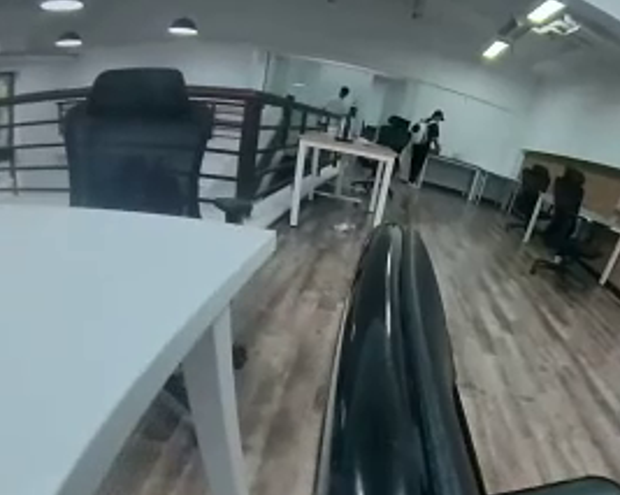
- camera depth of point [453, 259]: 3.16 m
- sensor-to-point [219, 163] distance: 2.91 m
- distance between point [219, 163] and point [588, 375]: 2.97 m
